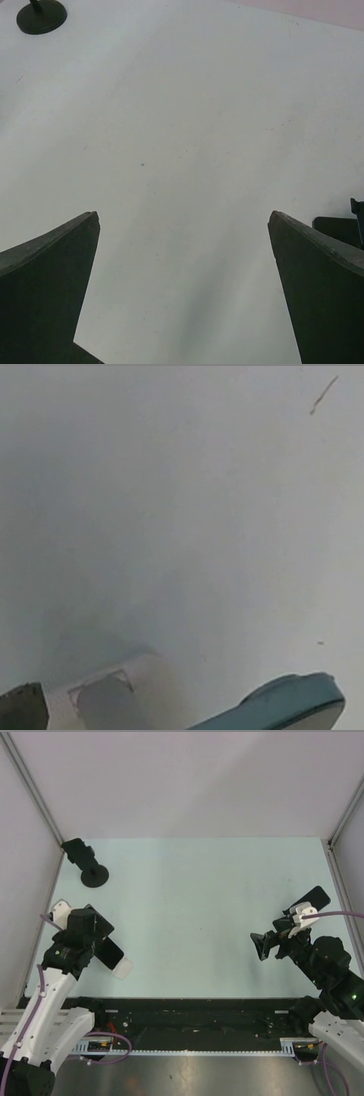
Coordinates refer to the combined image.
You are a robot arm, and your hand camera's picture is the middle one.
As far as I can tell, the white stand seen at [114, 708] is 26.2 centimetres from the camera.
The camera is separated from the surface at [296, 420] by 31.1 centimetres.
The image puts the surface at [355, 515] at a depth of 31.4 centimetres.
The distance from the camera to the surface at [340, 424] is 31.8 centimetres.
